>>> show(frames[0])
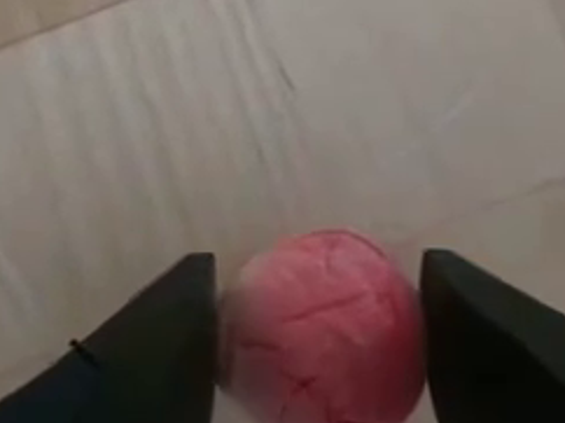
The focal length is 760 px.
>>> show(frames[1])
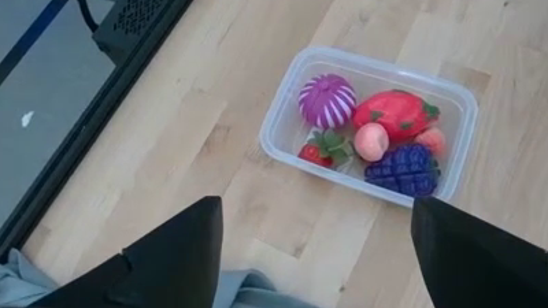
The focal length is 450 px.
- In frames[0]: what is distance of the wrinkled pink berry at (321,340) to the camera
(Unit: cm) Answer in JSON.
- {"estimate_cm": 9.5}
